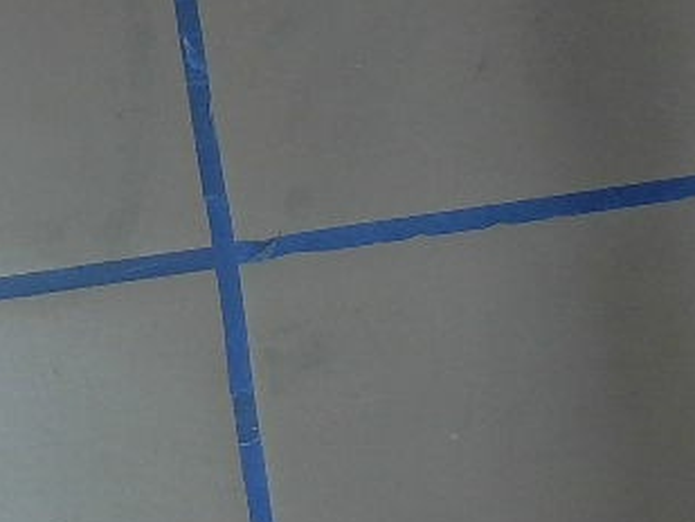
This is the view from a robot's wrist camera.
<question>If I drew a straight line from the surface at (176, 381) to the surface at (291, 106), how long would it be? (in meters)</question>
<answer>0.132 meters.</answer>
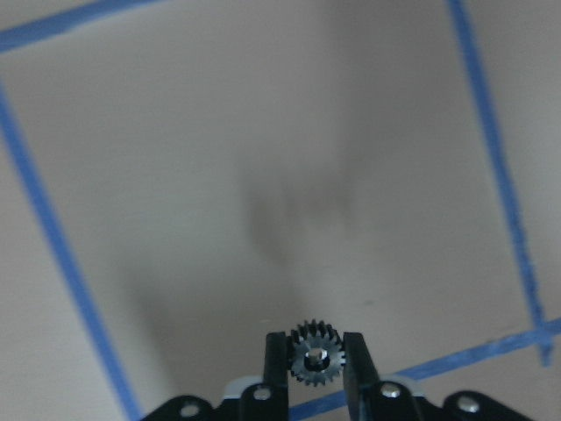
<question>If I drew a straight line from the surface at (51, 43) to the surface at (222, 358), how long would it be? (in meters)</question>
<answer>0.191 meters.</answer>
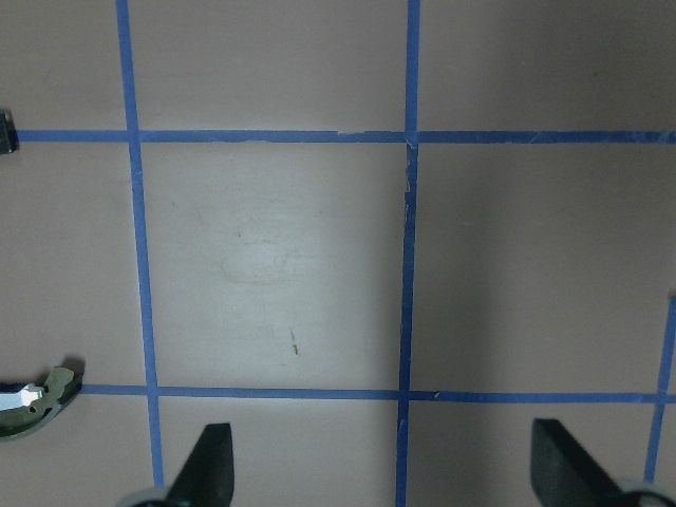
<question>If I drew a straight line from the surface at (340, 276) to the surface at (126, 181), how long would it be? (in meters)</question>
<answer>0.207 meters.</answer>
